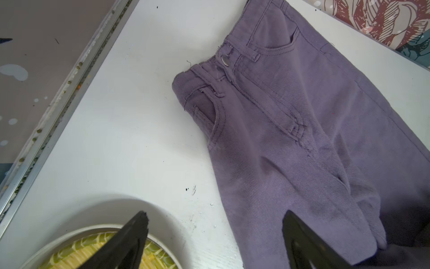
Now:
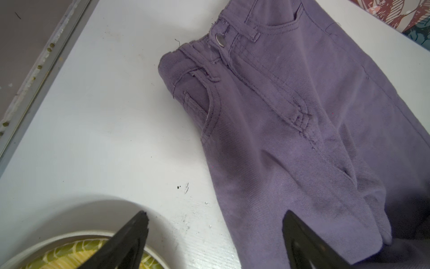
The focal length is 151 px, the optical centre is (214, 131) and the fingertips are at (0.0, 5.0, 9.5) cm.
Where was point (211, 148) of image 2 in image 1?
[217, 154]
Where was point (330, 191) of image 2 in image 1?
[325, 195]
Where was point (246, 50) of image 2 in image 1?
[247, 69]
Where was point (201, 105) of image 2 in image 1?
[208, 116]
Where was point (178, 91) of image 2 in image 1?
[189, 105]
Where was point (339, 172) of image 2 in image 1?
[333, 178]
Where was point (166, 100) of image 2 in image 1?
[178, 111]
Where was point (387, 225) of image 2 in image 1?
[381, 230]
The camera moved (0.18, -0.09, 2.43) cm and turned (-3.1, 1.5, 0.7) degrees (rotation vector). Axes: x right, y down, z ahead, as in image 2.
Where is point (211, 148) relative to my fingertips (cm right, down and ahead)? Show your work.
Match in image 1: (217, 154)
Lens distortion: small
Corrected for the turn = (217, 154) rotated by (3.1, -1.5, -0.7) degrees = (213, 146)
Disparity in x = 213 - 211 = 2 px, too small to triangulate
Depth by eye: about 15.3 cm
Right of the camera: about -0.2 cm
Down from the camera: about 1.6 cm
From the fingertips = (right, down, depth) - fingertips = (-0.2, 1.6, 15.3) - (0.0, 5.0, 9.5) = (-0.2, -3.4, 5.8) cm
Between the fingers? no
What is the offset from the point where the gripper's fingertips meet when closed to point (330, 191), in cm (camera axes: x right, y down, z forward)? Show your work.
Match in image 1: (325, 195)
Lens distortion: small
Corrected for the turn = (325, 195) rotated by (3.1, -1.5, -0.7) degrees = (318, 183)
Disparity in x = 318 - 330 = -12 px
Pixels from centre = 318 - 214 = 104 px
Depth = (focal length * move right - pixels from centre * move ahead) / disparity = (151 * 0.18 - 104 * 2.43) / (-12) = (27.18 - 252.72) / (-12) = -225.54 / (-12) = 18.8 cm
Right of the camera: about 14.5 cm
Down from the camera: about 7.0 cm
From the fingertips = (right, down, depth) - fingertips = (14.5, 7.0, 18.8) - (0.0, 5.0, 9.5) = (14.5, 2.0, 9.3) cm
Between the fingers? no
